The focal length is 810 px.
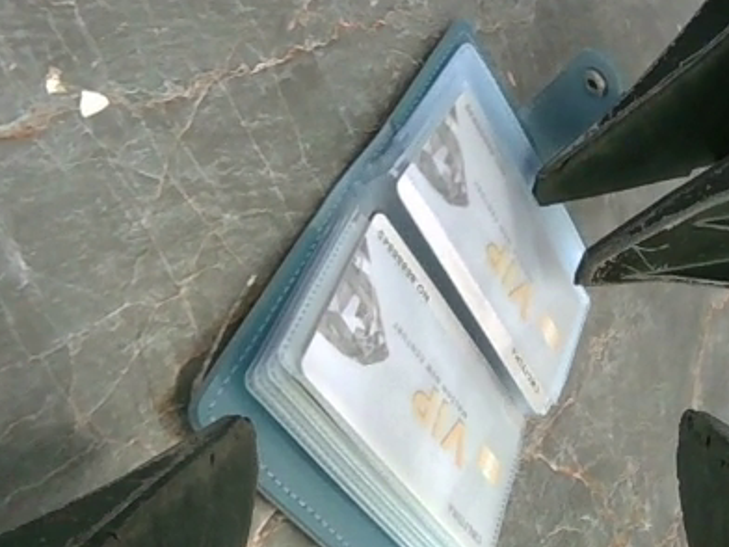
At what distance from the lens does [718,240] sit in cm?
23.5

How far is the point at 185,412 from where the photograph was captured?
0.172 metres

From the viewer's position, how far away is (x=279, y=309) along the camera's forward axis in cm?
18.7

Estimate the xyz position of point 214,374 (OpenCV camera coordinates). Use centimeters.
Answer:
(-3.1, 2.2, 17.5)

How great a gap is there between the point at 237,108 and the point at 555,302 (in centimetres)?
12.4

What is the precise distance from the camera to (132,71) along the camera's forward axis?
0.573 ft

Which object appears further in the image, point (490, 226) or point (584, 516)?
point (584, 516)

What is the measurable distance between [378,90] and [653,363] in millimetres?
199

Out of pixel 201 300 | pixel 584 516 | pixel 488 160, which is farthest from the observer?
pixel 584 516

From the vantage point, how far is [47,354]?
153 millimetres

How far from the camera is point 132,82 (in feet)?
0.572

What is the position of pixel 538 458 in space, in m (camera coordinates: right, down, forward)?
(0.061, 0.064, 0.272)

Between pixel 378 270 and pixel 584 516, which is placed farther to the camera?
pixel 584 516

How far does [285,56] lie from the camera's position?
0.677 feet

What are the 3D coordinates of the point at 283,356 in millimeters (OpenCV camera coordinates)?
(-17, 18, 173)

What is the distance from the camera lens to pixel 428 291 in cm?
21.6

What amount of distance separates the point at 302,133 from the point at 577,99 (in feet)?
0.485

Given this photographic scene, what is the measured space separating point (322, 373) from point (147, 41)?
7.8 cm

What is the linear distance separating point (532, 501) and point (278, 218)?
137mm

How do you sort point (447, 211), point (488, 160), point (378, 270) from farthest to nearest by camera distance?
point (488, 160) > point (447, 211) > point (378, 270)

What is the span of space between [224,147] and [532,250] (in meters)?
0.110

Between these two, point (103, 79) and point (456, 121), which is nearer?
point (103, 79)

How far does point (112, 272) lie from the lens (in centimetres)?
16.5
